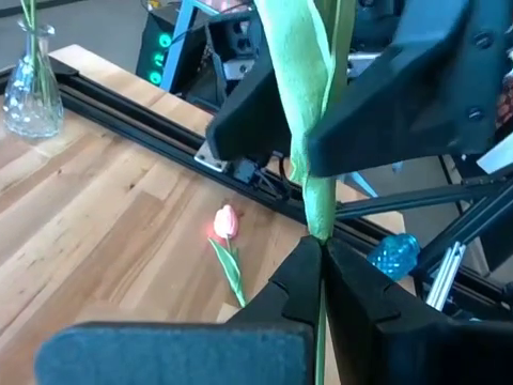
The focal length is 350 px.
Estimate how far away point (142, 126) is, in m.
0.562
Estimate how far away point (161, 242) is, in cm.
44.9
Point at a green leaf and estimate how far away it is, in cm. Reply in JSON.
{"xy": [227, 258], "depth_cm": 45.7}
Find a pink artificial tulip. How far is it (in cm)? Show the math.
Pixel: (227, 218)
Edge pixels: (226, 205), (226, 239)
Size in the image = 239 - 205 = 34 px
Physical size ~ 4.8 cm
Depth = focal length * physical size / size in the image = 350 * 4.8 / 34 = 49.4 cm
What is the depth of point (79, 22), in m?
2.477
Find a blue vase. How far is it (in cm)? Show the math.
Pixel: (392, 257)
Edge pixels: (382, 240), (412, 269)
Size in the image = sqrt((412 - 382)**2 + (269 - 240)**2) = 42 px
Physical size ~ 5.5 cm
Depth = focal length * physical size / size in the image = 350 * 5.5 / 42 = 45.8 cm
